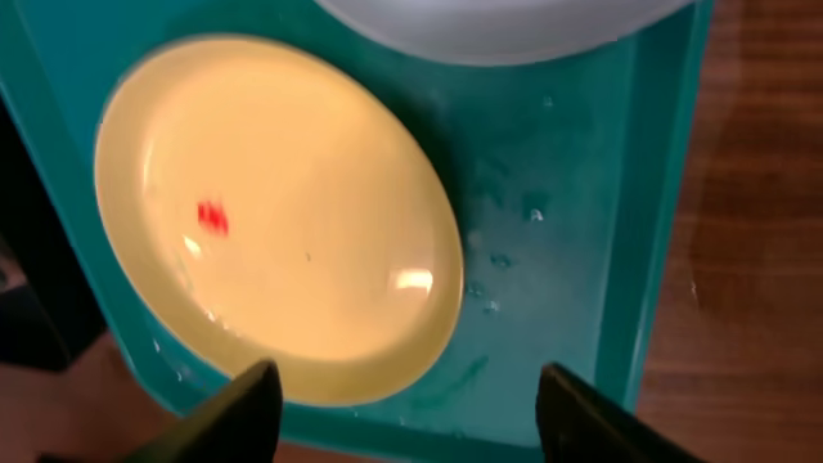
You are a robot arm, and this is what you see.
For the pale round plate seen at (x=275, y=211) to get to the tray seen at (x=553, y=136), it must be dragged across the image to the right.
The way the tray seen at (x=553, y=136) must go, vertically in the frame, to land at the pale round plate seen at (x=275, y=211) is down.
